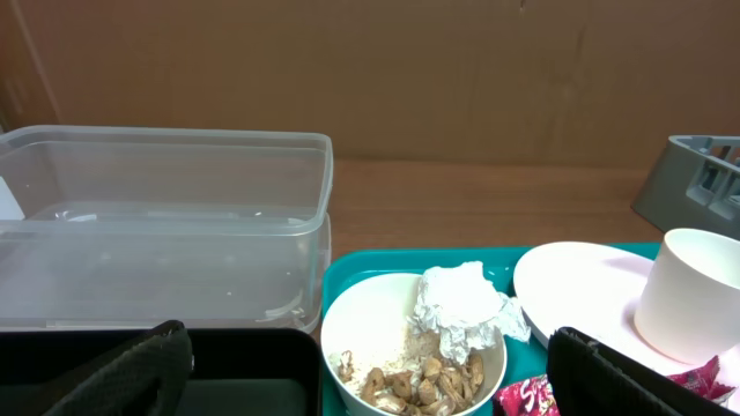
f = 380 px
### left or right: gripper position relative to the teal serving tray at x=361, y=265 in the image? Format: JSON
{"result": "right"}

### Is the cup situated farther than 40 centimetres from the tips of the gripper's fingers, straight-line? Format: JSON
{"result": false}

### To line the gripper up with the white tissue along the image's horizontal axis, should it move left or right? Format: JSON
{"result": "right"}

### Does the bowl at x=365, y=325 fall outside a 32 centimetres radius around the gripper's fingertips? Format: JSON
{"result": false}

